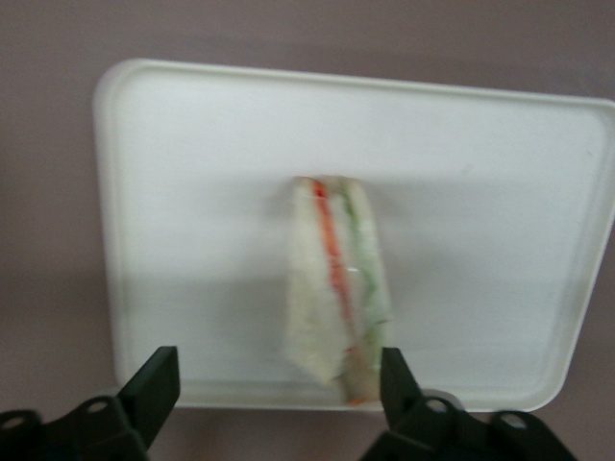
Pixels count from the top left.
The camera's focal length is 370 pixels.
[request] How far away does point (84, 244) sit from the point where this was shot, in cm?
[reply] Close to 27.9 centimeters.
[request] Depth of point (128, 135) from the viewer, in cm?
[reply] 25.6 centimeters from the camera.
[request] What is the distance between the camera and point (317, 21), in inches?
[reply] The depth is 9.6 inches.
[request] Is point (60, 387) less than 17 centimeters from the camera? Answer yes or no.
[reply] no
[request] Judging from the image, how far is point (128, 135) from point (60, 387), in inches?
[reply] 8.7 inches or so.
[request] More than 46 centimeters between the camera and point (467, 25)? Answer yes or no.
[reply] no
